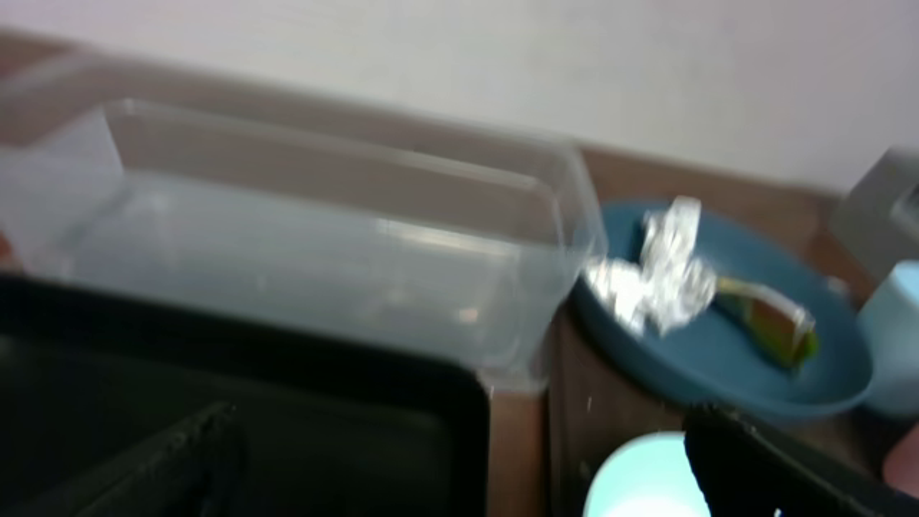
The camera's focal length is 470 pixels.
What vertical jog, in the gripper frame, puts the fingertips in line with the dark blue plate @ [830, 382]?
4.9 in down.
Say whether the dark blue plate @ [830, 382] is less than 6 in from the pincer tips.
No.
